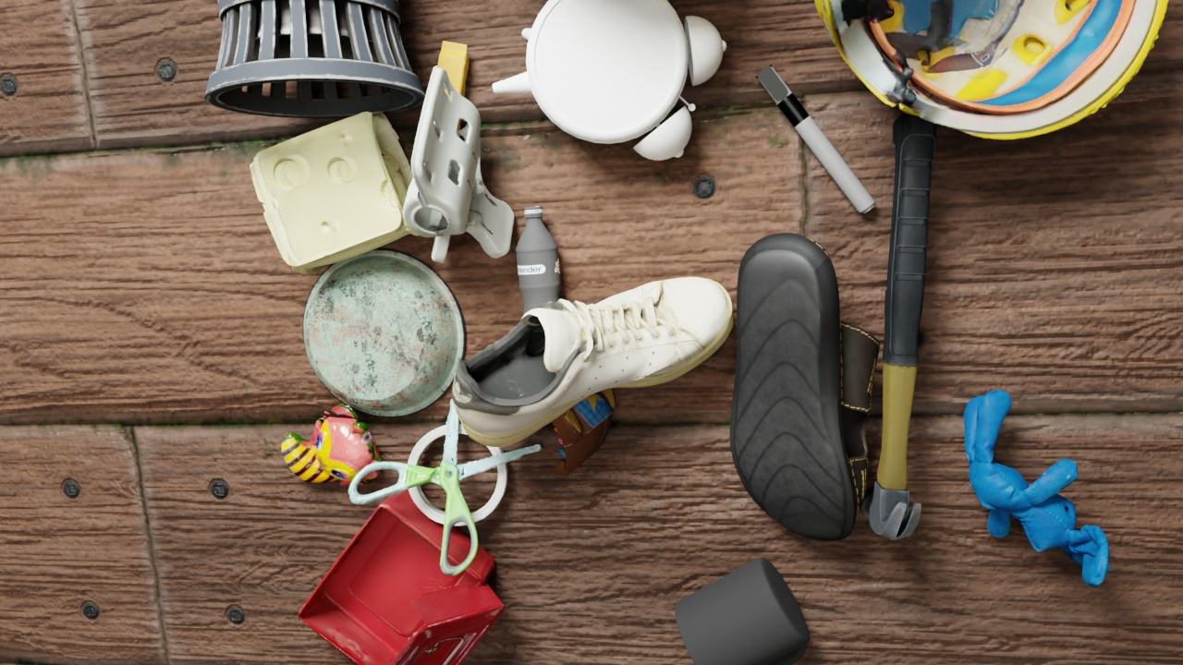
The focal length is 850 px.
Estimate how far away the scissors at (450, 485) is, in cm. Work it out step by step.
Edge pixels: (531, 444), (452, 575)
Real span across the view ~ 13.4 cm
Span in the image = sqrt((531 - 452)**2 + (575 - 444)**2) = 153 px
Depth = focal length * real span / span in the image = 850 * 13.4 / 153 = 74.4 cm
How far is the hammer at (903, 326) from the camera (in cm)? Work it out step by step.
Edge pixels: (908, 114), (889, 538)
Real span across the view ~ 33.0 cm
Span in the image = sqrt((908 - 889)**2 + (538 - 114)**2) = 424 px
Depth = focal length * real span / span in the image = 850 * 33.0 / 424 = 66.2 cm
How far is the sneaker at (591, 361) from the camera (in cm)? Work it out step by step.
Edge pixels: (450, 404), (728, 292)
Real span across the view ~ 23.6 cm
Span in the image = sqrt((728 - 450)**2 + (404 - 292)**2) = 300 px
Depth = focal length * real span / span in the image = 850 * 23.6 / 300 = 66.9 cm
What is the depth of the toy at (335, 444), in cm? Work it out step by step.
Edge pixels: (289, 470), (367, 426)
Real span across the view ~ 8.3 cm
Span in the image = sqrt((367 - 289)**2 + (470 - 426)**2) = 90 px
Depth = focal length * real span / span in the image = 850 * 8.3 / 90 = 78.4 cm
